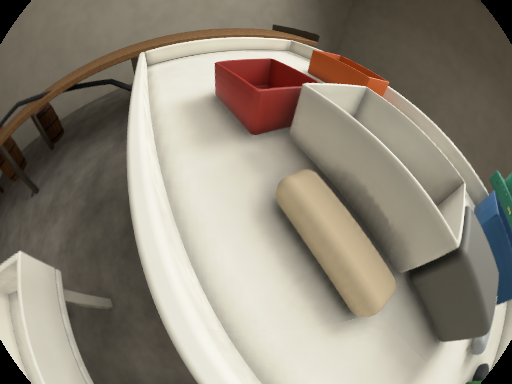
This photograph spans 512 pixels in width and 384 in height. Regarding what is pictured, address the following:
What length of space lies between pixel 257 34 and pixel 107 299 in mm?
2331

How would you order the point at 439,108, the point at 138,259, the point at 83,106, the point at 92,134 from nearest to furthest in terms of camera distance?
the point at 138,259 < the point at 92,134 < the point at 83,106 < the point at 439,108

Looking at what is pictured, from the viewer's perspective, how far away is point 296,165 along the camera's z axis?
306 mm

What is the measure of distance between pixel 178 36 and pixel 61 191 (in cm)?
189.7

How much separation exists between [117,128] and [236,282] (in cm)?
223.8

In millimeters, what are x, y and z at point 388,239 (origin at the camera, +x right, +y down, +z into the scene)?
(199, 71, 209)

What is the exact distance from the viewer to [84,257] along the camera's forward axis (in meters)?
0.764

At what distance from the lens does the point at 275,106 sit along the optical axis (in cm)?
30.0

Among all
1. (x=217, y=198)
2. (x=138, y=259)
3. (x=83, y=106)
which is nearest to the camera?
(x=217, y=198)

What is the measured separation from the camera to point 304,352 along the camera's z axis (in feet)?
0.470

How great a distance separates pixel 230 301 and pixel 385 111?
1.603 ft

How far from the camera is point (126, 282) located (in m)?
0.760

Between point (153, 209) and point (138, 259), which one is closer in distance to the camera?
point (153, 209)

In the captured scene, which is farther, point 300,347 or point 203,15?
point 203,15

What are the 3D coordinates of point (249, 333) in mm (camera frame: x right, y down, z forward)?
(-7, 159, 156)

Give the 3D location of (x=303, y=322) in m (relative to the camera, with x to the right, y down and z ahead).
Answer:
(0.056, 0.155, 0.166)

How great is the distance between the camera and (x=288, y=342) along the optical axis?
5.96 inches

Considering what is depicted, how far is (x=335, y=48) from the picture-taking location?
376.9 cm

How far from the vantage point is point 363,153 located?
0.686 feet

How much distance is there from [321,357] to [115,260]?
1.202m

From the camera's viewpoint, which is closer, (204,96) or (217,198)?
(217,198)

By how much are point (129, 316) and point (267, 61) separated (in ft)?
4.375

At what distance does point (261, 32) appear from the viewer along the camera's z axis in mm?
1379
